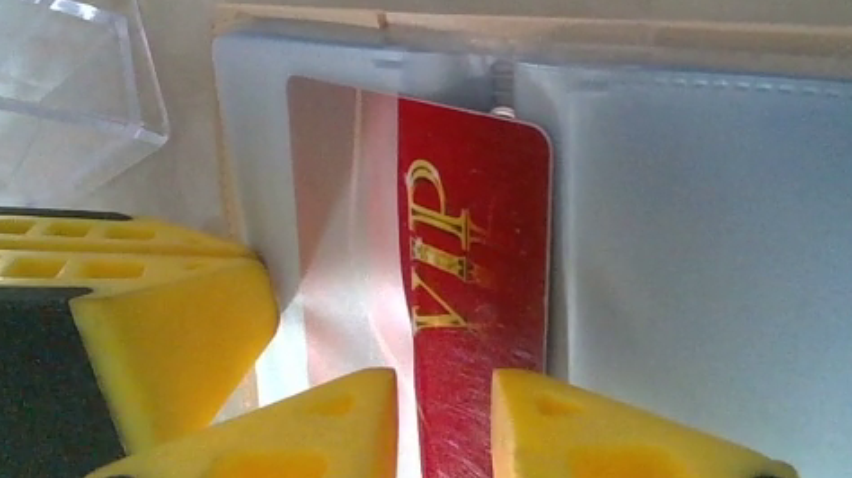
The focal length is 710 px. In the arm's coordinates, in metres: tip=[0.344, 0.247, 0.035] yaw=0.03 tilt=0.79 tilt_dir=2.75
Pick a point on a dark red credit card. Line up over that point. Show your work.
Dark red credit card: pixel (480, 238)
Where the gripper would land: (508, 368)
Offset right in the image ≈ -0.004 m
Offset up in the image ≈ 0.018 m
Image right, in the arm's axes = (cos(yaw), sin(yaw)) = (cos(0.03), sin(0.03)) = (1.000, 0.030)
Image up, in the arm's axes = (-sin(yaw), cos(yaw)) = (-0.030, 1.000)
Move = offset right × image right + offset up × image up = -0.004 × (1.000, 0.030) + 0.018 × (-0.030, 1.000) = (-0.005, 0.018) m
Goal = tip + move = (0.344, 0.247) + (-0.005, 0.018) = (0.339, 0.265) m
Length of the move = √((-0.005)² + 0.018²) = 0.019 m
Lined up before moving (within 0.02 m)? 0.019 < 0.02, so yes
